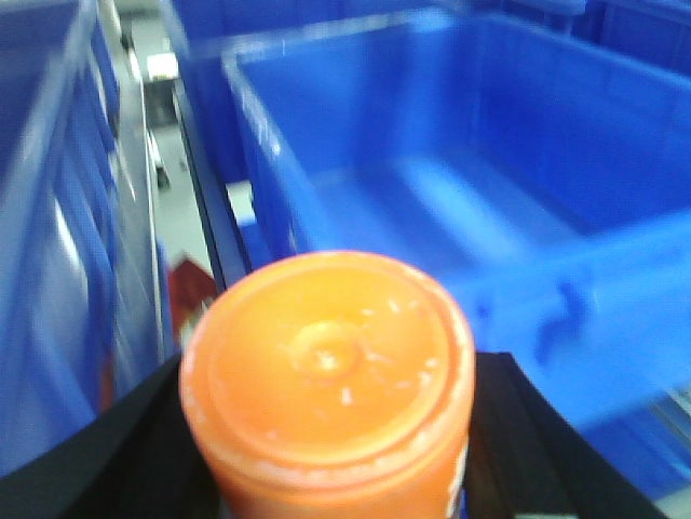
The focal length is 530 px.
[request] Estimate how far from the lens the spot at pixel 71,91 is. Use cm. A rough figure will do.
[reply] It's roughly 50cm from the lens.
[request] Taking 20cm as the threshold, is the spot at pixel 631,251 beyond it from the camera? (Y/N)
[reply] Y
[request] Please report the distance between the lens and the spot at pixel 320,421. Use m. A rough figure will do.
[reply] I'd estimate 0.08m.
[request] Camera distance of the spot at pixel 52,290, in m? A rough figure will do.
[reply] Somewhere near 0.34m.
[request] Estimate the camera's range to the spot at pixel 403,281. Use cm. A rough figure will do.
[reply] Close to 10cm.
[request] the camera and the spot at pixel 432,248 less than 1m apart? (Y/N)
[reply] Y
